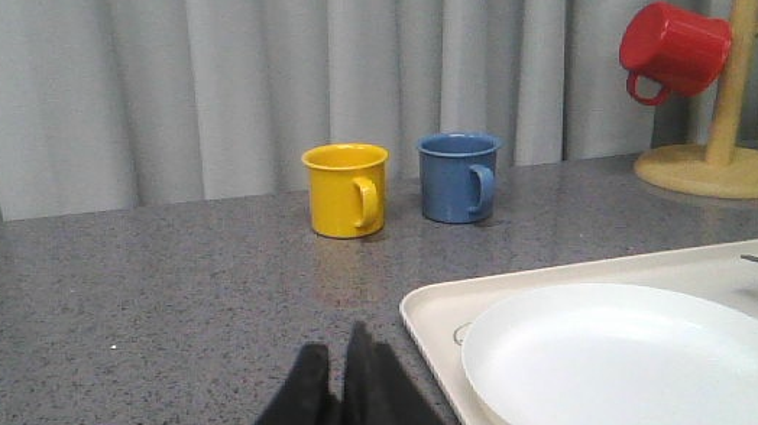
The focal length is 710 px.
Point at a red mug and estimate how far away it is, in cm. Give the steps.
Position in the image: (673, 52)
Endpoints: (620, 42), (720, 73)
Apparent span = √((720 - 620)² + (73 - 42)²) = 105 px
Physical span ≈ 10.0 cm
Depth = focal length × physical span / apparent span = 710 × 10.0 / 105 = 67.6 cm
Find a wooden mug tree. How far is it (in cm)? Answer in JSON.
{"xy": [728, 91], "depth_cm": 71.2}
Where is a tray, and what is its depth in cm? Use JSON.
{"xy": [443, 337], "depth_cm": 46.4}
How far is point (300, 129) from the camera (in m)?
0.762
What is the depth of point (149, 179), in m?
0.748
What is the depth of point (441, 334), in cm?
46.8
